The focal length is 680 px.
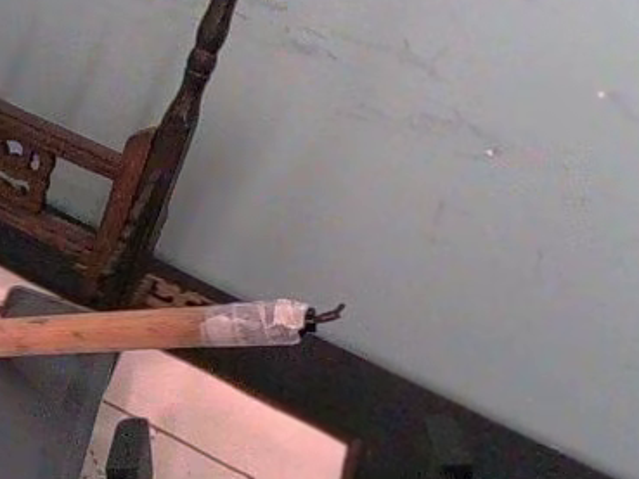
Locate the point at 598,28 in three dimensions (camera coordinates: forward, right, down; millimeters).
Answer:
(358, 142, -108)

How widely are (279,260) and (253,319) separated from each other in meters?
0.229

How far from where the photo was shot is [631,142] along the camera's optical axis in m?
0.377

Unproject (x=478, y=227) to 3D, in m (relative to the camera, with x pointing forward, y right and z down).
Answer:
(0.411, 0.093, -0.007)

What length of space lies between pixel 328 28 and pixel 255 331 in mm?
226

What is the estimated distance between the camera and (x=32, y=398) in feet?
0.744

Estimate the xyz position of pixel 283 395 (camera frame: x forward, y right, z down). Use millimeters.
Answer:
(382, -21, 87)

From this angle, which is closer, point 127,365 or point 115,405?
point 115,405

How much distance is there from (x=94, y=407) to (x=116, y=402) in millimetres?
90

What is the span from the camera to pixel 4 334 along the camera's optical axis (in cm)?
22.1

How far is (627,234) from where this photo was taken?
0.396 metres

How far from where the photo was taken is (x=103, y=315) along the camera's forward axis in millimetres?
223

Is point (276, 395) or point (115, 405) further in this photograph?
point (276, 395)

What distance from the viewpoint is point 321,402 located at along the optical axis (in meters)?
0.392

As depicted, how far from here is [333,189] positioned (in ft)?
1.374

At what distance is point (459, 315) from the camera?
0.434 meters

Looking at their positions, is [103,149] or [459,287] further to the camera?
[459,287]

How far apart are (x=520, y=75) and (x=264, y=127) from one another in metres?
0.147

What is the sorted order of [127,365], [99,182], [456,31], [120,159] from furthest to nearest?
1. [99,182]
2. [456,31]
3. [127,365]
4. [120,159]

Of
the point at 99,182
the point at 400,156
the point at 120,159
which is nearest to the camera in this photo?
the point at 120,159

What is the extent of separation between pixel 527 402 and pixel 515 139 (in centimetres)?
17.2

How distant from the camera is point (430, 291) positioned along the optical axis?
432 mm

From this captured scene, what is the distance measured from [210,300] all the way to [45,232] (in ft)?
0.439
